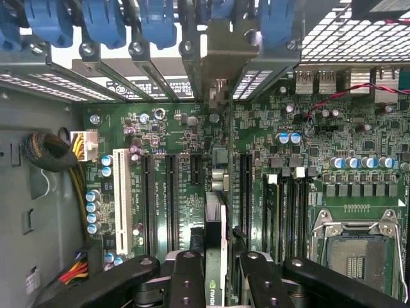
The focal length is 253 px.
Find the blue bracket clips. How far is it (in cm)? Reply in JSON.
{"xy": [157, 22], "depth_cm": 8.7}
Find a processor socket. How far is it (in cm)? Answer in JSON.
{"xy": [355, 248], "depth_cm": 21.4}
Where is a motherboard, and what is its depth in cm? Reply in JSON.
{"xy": [193, 138], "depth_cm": 21.2}
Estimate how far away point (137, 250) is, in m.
0.22
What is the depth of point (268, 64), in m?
0.11
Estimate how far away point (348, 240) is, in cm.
21.4
